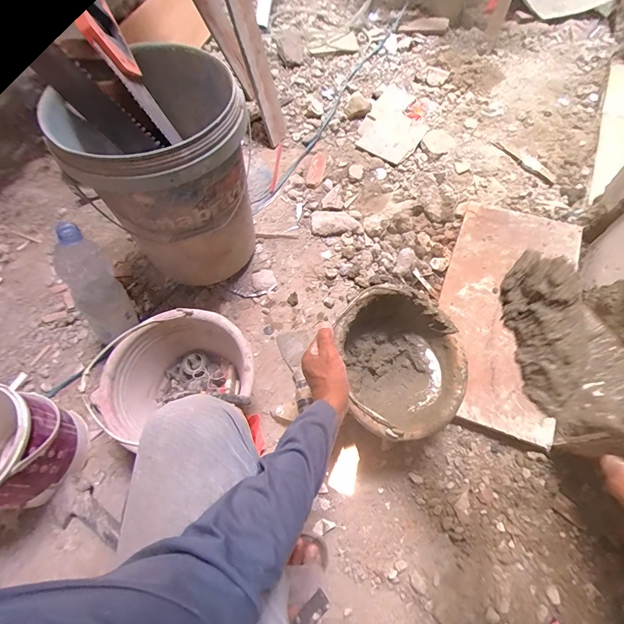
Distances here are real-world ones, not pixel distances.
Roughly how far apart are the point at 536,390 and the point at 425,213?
673 mm

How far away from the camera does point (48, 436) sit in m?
0.58

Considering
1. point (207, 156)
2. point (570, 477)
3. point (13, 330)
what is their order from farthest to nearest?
point (13, 330) > point (570, 477) > point (207, 156)

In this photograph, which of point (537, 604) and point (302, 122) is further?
point (302, 122)

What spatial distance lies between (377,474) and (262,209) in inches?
28.15

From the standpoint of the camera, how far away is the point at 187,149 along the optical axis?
502mm

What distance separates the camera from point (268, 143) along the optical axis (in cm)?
109.2

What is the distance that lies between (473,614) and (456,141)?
1115mm

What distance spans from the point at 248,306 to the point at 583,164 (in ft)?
3.40

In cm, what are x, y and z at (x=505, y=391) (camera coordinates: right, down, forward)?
(37.7, 15.4, 67.2)

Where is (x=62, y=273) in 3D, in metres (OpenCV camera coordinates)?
(-0.422, -0.065, 0.583)

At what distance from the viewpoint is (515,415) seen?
651 mm

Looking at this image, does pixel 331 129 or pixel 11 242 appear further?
pixel 331 129

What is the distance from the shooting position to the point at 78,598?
0.24 meters

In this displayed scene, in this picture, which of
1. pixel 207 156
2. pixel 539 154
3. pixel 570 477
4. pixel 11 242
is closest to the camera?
pixel 207 156

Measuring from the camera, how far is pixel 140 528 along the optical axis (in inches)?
14.17

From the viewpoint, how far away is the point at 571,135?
3.464ft

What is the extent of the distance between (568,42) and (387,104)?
31.71 inches

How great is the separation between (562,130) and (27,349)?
159.3 centimetres

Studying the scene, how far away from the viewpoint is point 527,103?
43.86 inches

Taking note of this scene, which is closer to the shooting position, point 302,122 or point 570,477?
point 570,477

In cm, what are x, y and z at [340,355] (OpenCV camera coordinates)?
(4.4, 6.6, 52.1)

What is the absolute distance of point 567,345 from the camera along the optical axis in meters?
0.31
